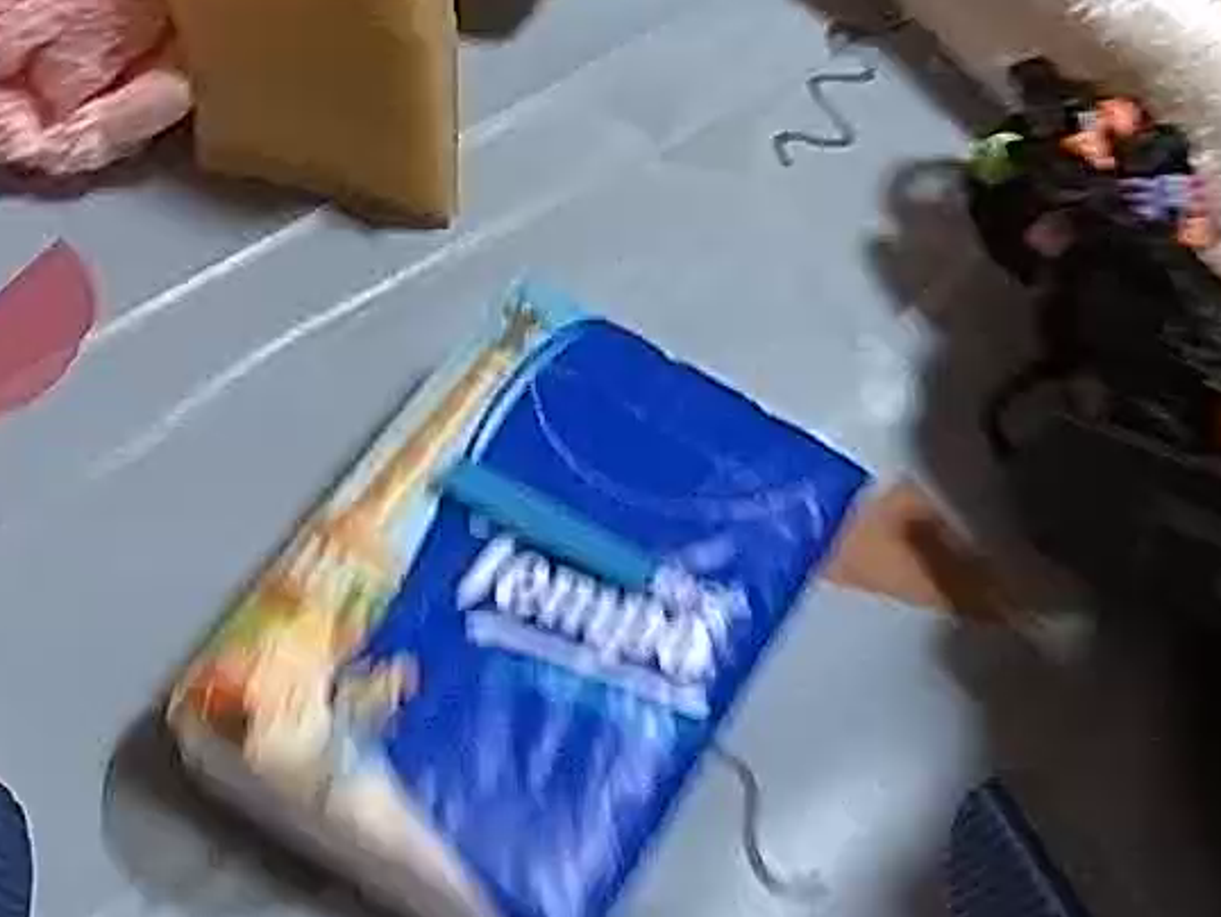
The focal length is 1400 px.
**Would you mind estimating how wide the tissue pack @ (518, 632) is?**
53 millimeters

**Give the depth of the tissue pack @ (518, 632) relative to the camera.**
152 millimeters

